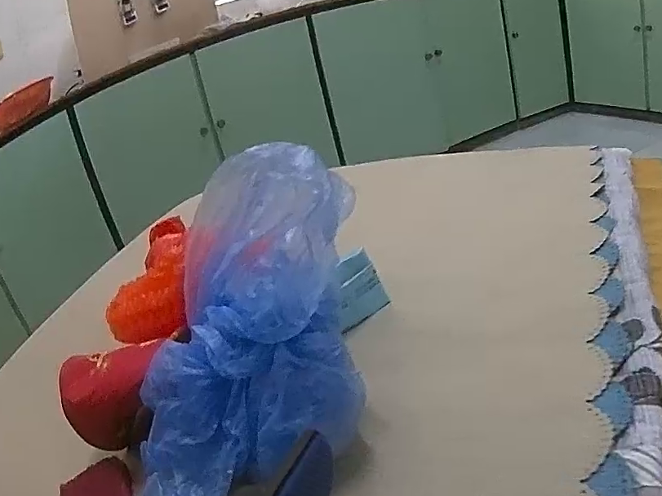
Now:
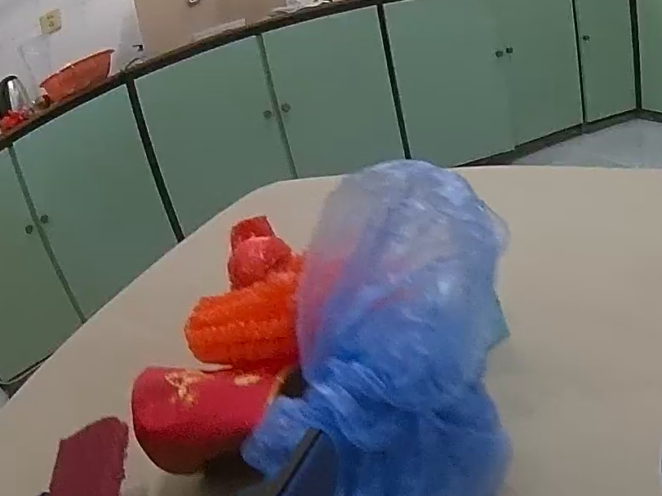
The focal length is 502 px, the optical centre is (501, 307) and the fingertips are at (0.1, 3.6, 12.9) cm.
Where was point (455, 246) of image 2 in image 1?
[300, 203]
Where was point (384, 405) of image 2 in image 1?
[246, 340]
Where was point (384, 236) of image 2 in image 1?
[250, 203]
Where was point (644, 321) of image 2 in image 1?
[514, 280]
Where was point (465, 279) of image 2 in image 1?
[306, 228]
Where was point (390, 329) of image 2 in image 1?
[250, 276]
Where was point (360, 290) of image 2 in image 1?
[229, 248]
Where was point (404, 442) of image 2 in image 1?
[262, 373]
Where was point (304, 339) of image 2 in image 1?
[189, 296]
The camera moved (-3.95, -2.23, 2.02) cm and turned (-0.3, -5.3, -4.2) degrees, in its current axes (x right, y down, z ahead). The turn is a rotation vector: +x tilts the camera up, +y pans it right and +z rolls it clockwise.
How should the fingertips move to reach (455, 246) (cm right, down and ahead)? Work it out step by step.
Match in image 1: (300, 203)
Lens distortion: too large to triangulate
Depth by eye ≈ 14.4 cm
Right of the camera = (x − centre x) × depth ÷ focal length = (455 − 501) × 14.4 ÷ 502 = -1.3 cm
Down from the camera = (y − centre y) × depth ÷ focal length = (246 − 307) × 14.4 ÷ 502 = -1.7 cm
From the fingertips = (right, down, depth) − fingertips = (-1.3, -1.7, 14.4) − (0.1, 3.6, 12.9) = (-1.4, -5.3, 1.5) cm
Between the fingers? no
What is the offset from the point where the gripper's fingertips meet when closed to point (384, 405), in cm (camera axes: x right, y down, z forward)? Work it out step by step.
Match in image 1: (246, 340)
Lens distortion: too large to triangulate
Depth by eye ≈ 13.8 cm
Right of the camera = (x − centre x) × depth ÷ focal length = (384 − 501) × 13.8 ÷ 502 = -3.2 cm
Down from the camera = (y − centre y) × depth ÷ focal length = (405 − 307) × 13.8 ÷ 502 = 2.7 cm
From the fingertips = (right, down, depth) − fingertips = (-3.2, 2.7, 13.8) − (0.1, 3.6, 12.9) = (-3.3, -0.9, 0.9) cm
Between the fingers? maybe
